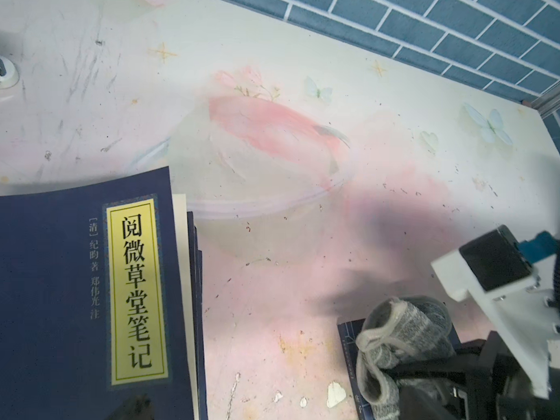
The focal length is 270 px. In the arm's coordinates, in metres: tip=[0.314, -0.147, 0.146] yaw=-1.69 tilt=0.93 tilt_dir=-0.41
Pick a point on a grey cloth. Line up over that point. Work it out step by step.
Grey cloth: pixel (402, 337)
Where the gripper would land: (213, 378)
Error right in the image ≈ 0.129 m
Error up in the image ≈ 0.027 m
Image right, in the arm's axes = (cos(yaw), sin(yaw)) = (cos(-1.69), sin(-1.69)) = (-0.119, -0.993)
Image up, in the arm's axes = (-sin(yaw), cos(yaw)) = (0.993, -0.119)
Move = error right × image right + error up × image up = 0.129 × (-0.119, -0.993) + 0.027 × (0.993, -0.119) = (0.011, -0.131) m
Target = tip + move = (0.314, -0.147) + (0.011, -0.131) = (0.325, -0.278) m
Length of the move = √(0.011² + (-0.131)²) = 0.131 m
Lined up before moving (within 0.02 m)? 0.131 ≥ 0.02, so no
